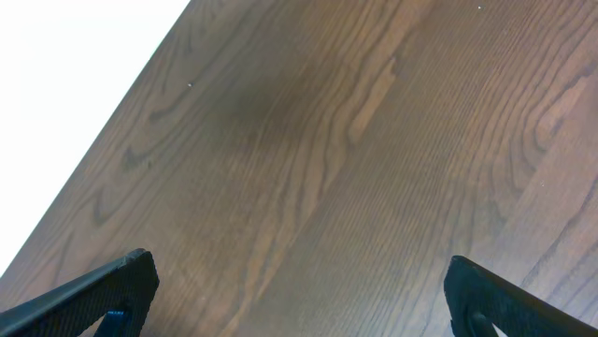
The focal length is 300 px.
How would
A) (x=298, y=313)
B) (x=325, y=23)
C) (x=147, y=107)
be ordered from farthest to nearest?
(x=147, y=107)
(x=325, y=23)
(x=298, y=313)

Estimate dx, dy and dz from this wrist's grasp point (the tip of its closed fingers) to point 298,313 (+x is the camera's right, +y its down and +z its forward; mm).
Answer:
(3, 132, 251)

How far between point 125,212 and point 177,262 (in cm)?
11.5

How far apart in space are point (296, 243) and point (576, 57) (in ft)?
1.232

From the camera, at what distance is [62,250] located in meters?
0.448

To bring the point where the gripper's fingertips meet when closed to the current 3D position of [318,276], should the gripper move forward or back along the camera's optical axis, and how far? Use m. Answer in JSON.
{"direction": "forward", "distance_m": 0.254}

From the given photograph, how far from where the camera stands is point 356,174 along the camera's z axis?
0.364m

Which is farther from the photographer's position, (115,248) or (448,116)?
(115,248)

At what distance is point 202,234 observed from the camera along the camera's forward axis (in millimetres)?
397

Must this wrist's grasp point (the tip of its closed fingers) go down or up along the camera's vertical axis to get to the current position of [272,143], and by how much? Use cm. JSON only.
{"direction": "up", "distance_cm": 6.6}

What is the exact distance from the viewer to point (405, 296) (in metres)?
0.322

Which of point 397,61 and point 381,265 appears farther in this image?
point 397,61

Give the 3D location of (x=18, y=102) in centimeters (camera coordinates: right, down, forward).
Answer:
(-33.1, -7.7, 35.7)

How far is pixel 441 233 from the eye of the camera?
0.327m

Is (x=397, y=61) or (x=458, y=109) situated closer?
(x=458, y=109)

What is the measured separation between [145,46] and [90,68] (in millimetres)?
91

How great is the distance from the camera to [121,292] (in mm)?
79

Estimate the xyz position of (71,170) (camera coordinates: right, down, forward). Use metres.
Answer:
(-0.352, 0.006, 0.470)

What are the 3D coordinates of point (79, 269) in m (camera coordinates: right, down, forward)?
(-0.312, 0.147, 0.433)

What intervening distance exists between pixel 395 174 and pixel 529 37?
0.221 metres

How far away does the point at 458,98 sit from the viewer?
1.159 feet

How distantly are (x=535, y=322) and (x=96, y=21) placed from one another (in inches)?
19.74

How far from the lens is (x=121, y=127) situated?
470mm

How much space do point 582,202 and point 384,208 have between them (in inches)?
7.56

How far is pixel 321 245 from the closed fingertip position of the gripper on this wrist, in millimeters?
269

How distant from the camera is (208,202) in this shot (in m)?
0.405

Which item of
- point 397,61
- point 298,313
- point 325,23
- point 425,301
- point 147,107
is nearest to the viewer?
point 425,301
